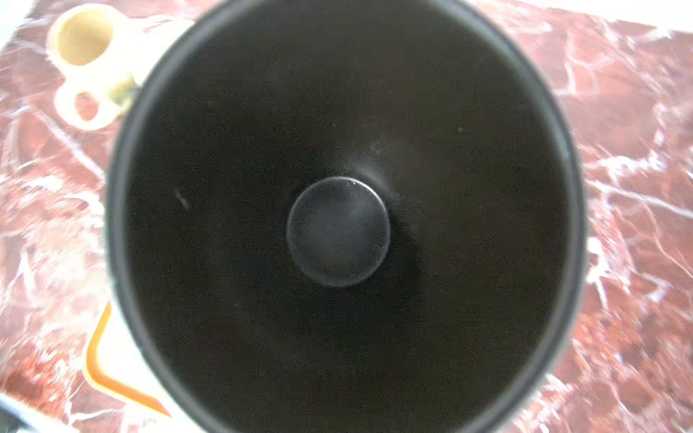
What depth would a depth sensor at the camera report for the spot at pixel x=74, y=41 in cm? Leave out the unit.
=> 29.8
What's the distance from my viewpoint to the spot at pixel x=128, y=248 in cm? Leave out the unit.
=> 4.5
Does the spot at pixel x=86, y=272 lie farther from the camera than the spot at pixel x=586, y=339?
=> Yes.
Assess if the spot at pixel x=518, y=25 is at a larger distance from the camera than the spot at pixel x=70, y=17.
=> Yes.
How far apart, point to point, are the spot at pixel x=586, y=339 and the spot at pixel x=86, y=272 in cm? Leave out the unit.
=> 60.5
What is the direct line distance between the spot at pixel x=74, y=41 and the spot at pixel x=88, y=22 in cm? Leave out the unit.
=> 2.9
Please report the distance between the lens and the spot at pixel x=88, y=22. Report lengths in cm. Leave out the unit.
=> 30.2
